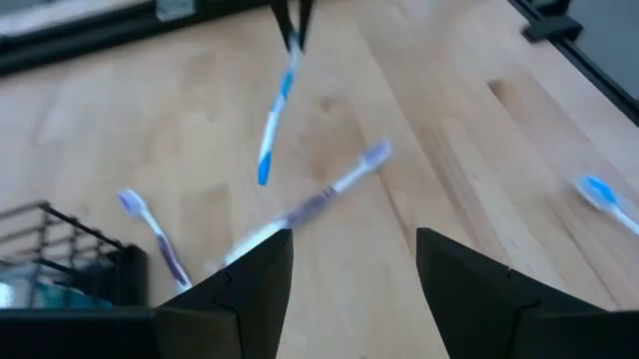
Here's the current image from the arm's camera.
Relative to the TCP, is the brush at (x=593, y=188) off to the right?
yep
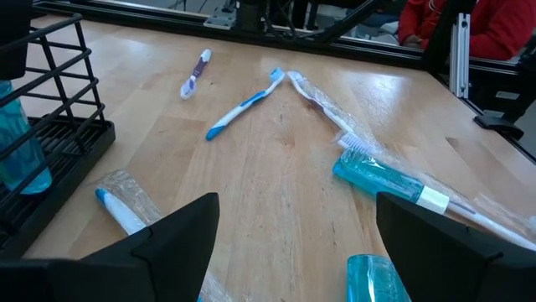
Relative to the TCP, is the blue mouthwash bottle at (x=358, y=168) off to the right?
yep
